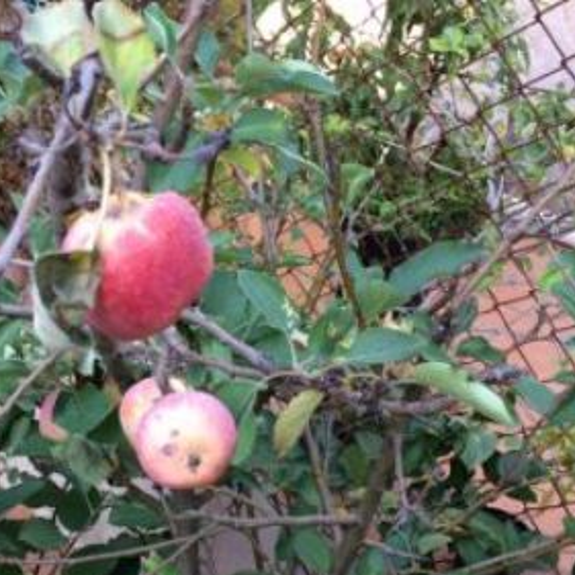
The camera is separated from the ripe red apple near (144,262) by 0.665 m.
Along the camera's viewing axis, the thin twig near (21,222) is 0.668 m out.
The physical width of the ripe red apple near (144,262) comes out to 0.066 m.
